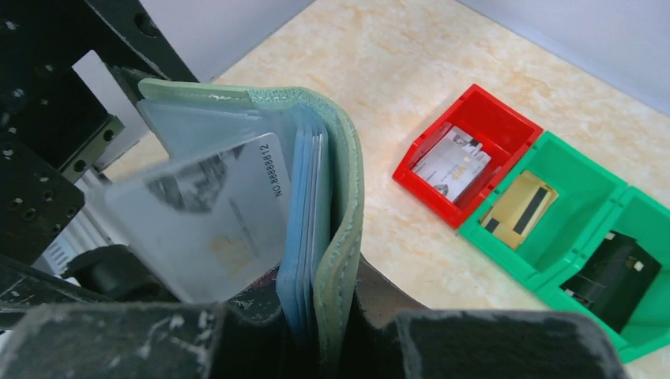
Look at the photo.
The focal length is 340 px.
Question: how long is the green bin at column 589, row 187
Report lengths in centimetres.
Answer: The estimate for the length of the green bin at column 589, row 187 is 18 centimetres.

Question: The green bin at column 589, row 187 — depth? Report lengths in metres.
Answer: Looking through the camera, the green bin at column 589, row 187 is about 0.47 metres away.

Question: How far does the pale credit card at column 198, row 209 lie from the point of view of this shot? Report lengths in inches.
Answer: The pale credit card at column 198, row 209 appears at a camera distance of 4 inches.

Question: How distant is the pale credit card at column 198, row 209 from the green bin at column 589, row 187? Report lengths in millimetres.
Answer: In the real scene, the green bin at column 589, row 187 and the pale credit card at column 198, row 209 are separated by 535 millimetres, point to point.

